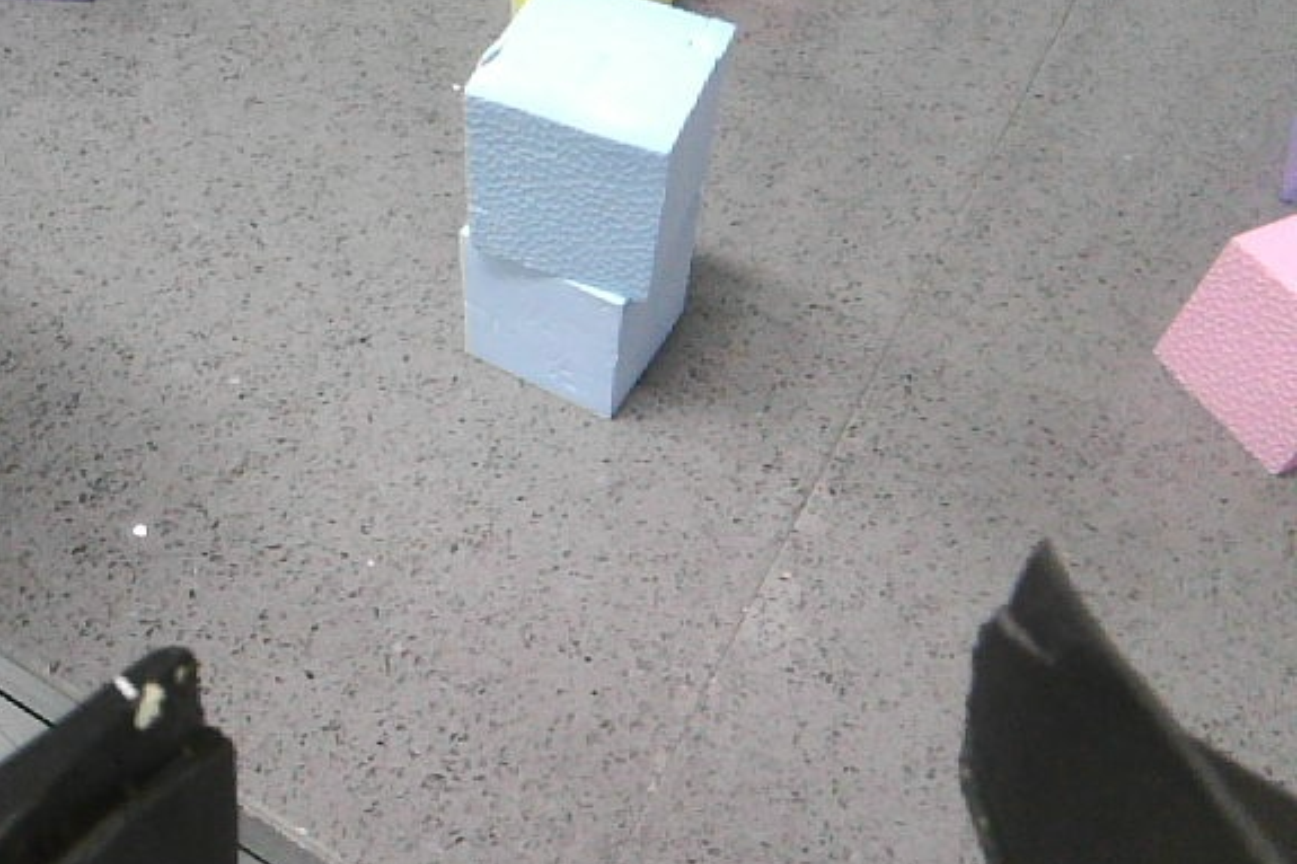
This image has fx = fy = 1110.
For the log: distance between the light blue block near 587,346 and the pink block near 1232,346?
21.9 centimetres
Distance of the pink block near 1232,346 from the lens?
37.9 centimetres
